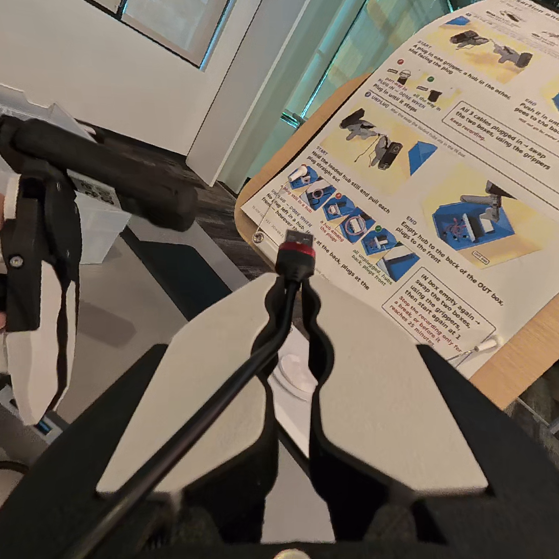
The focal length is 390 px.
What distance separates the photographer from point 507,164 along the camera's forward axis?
0.352 meters

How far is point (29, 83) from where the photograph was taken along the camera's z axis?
2.608 m

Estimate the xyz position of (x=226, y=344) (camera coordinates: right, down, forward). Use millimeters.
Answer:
(-12, 16, 96)

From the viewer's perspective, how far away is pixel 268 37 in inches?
125.10

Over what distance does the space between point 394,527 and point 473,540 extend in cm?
1.1

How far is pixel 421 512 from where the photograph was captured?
5.9cm

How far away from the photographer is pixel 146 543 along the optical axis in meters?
0.057

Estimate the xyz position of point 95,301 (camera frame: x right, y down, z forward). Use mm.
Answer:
(-189, 25, 420)

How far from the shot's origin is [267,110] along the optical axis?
140.89 inches

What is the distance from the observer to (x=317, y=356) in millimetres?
99

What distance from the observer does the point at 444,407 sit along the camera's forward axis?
76mm

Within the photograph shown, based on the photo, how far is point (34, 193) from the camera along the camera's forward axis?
0.243 metres

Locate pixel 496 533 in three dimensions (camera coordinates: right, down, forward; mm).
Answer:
(32, 38, 55)
